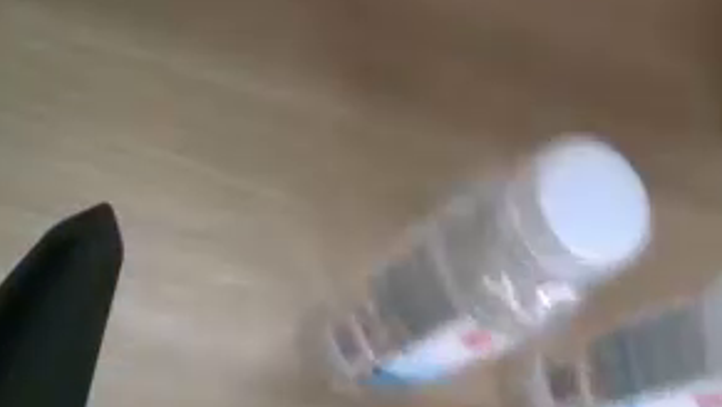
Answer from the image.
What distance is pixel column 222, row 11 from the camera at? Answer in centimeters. 44.4 cm
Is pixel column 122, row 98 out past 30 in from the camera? No
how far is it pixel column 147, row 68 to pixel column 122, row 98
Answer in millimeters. 22 mm
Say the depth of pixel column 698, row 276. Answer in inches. 19.9 in
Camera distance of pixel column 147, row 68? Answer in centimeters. 41.6 cm
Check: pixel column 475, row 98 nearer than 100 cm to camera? Yes
